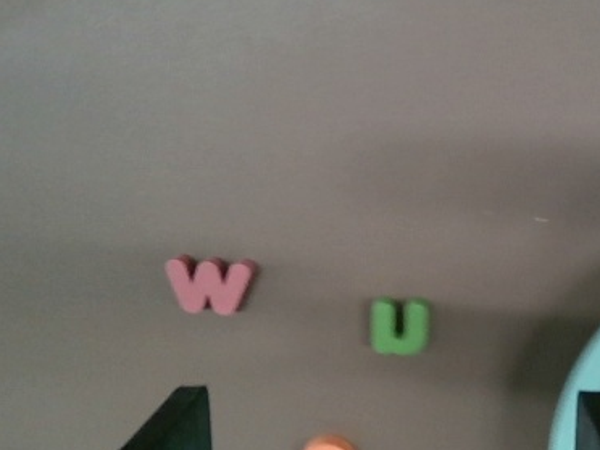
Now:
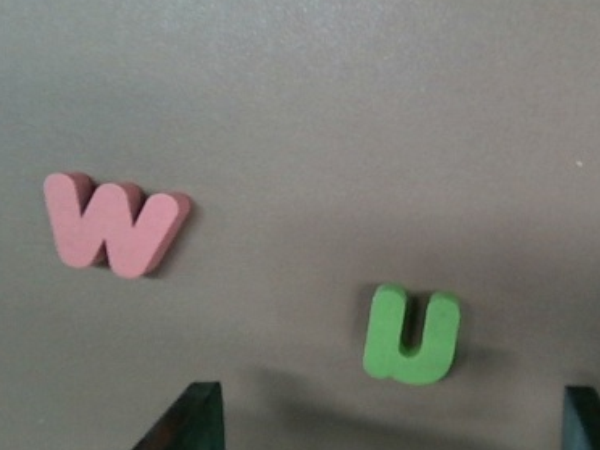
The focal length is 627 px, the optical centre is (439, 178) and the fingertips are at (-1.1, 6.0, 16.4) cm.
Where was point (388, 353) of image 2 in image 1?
[387, 339]
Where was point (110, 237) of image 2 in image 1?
[210, 293]
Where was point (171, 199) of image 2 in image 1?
[243, 266]
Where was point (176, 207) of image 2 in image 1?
[247, 269]
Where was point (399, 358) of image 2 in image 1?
[394, 341]
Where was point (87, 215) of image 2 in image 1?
[194, 282]
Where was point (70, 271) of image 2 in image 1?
[189, 315]
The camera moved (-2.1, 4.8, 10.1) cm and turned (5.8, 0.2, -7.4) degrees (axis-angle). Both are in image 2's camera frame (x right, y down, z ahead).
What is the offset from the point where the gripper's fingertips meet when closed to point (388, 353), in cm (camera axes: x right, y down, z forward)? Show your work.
Match in image 1: (387, 339)
Lens distortion: small
Without the rotation = (387, 339) rotated by (-5.8, -0.2, 7.4) degrees = (358, 400)
Parallax in y = 400 - 353 = 47 px
Pixels from centre = 400 - 178 = 222 px
Depth = (focal length * move down - pixels from centre * move ahead) / parallax = (627 * 4.8 - 222 * 10.1) / 47 = (3009.6 - 2242.2) / 47 = 767.4 / 47 = 16.3 cm
Right of the camera = (x - centre x) * depth / focal length = (388 - 439) * 16.3 / 627 = -1.3 cm
Down from the camera = (y - centre y) * depth / focal length = (353 - 178) * 16.3 / 627 = 4.5 cm
From the fingertips = (right, down, depth) - fingertips = (-1.3, 4.5, 16.3) - (-1.1, 6.0, 16.4) = (-0.2, -1.5, -0.1) cm
Between the fingers? maybe
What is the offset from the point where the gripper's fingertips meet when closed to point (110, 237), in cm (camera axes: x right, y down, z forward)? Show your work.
Match in image 1: (210, 293)
Lens distortion: small
Without the rotation = (210, 293) rotated by (-5.8, -0.2, 7.4) degrees = (185, 328)
Parallax in y = 328 - 237 = 91 px
Pixels from centre = 328 - 178 = 150 px
Depth = (focal length * move down - pixels from centre * move ahead) / parallax = (627 * 4.8 - 150 * 10.1) / 91 = (3009.6 - 1515) / 91 = 1494.6 / 91 = 16.4 cm
Right of the camera = (x - centre x) * depth / focal length = (110 - 439) * 16.4 / 627 = -8.6 cm
Down from the camera = (y - centre y) * depth / focal length = (237 - 178) * 16.4 / 627 = 1.5 cm
From the fingertips = (right, down, depth) - fingertips = (-8.6, 1.5, 16.4) - (-1.1, 6.0, 16.4) = (-7.5, -4.5, 0.0) cm
Between the fingers? no
